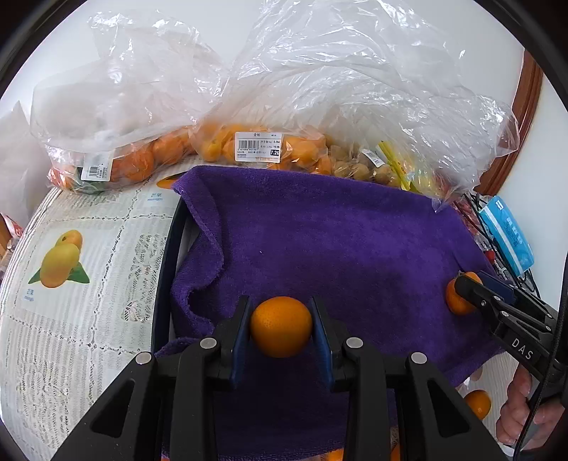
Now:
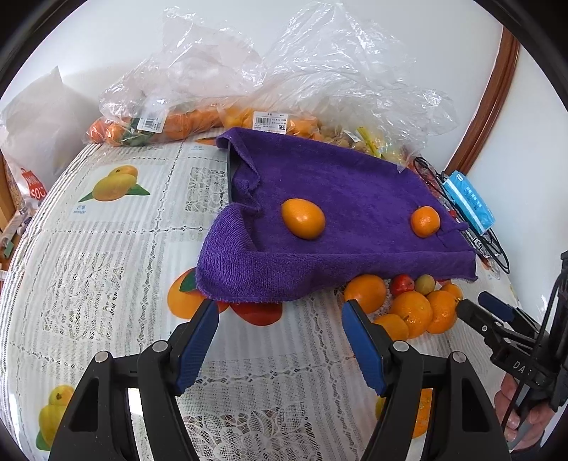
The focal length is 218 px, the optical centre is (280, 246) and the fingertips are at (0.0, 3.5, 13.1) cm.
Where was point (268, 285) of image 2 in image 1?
out of view
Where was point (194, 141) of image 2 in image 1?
[155, 184]
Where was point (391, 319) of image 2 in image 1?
out of view
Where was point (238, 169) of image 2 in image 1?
[196, 241]
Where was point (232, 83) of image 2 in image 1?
[189, 99]
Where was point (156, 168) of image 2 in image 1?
[103, 235]
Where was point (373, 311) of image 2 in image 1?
out of view
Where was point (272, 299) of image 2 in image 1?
out of view
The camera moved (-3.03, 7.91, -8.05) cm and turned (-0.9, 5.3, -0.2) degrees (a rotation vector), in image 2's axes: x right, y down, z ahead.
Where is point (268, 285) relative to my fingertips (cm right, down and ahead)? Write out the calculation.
Same point in image 1: out of view, so can't triangulate
Depth by eye ≈ 13.8 cm
Right of the camera = (x - centre x) · depth / focal length = (268 - 280) · 13.8 / 218 = -0.8 cm
Down from the camera = (y - centre y) · depth / focal length = (285 - 246) · 13.8 / 218 = 2.5 cm
From the fingertips = (right, down, depth) - fingertips = (-0.8, 2.5, 13.8) - (0.0, 3.5, 13.1) = (-0.8, -1.0, 0.7) cm
If I closed now, would that point be between the fingertips? maybe
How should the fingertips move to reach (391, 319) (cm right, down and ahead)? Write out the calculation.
Same point in image 1: out of view, so can't triangulate
Depth by eye ≈ 13.5 cm
Right of the camera ≈ 8.0 cm
Down from the camera ≈ 5.3 cm
From the fingertips = (right, down, depth) - fingertips = (8.0, 5.3, 13.5) - (0.0, 3.5, 13.1) = (8.0, 1.8, 0.4) cm
If I closed now, would that point be between the fingertips? no
